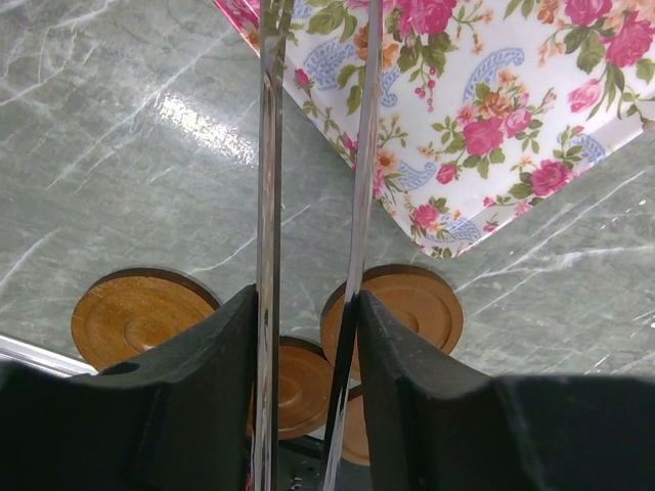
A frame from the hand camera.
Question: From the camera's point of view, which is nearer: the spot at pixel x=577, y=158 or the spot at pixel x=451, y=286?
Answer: the spot at pixel x=577, y=158

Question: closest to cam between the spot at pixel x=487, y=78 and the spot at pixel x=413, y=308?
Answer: the spot at pixel x=487, y=78

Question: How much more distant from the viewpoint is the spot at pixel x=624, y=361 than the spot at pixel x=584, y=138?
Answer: ~10.6 cm

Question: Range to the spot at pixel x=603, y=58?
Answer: ~22.9 cm

